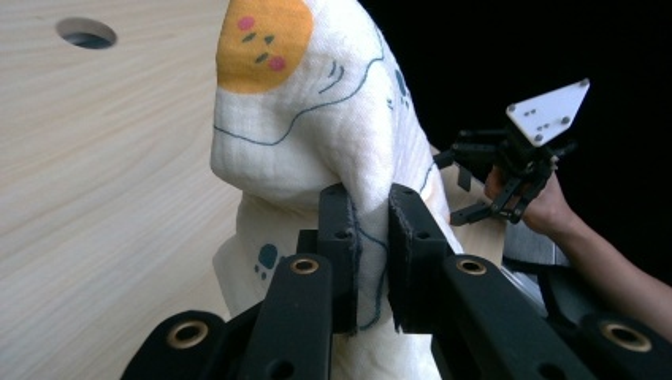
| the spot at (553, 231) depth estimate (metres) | 0.42 |
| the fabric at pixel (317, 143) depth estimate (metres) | 0.10 |
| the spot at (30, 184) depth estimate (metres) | 0.24 |
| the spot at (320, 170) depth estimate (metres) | 0.11 |
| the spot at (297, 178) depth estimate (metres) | 0.11 |
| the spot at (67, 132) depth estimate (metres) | 0.27 |
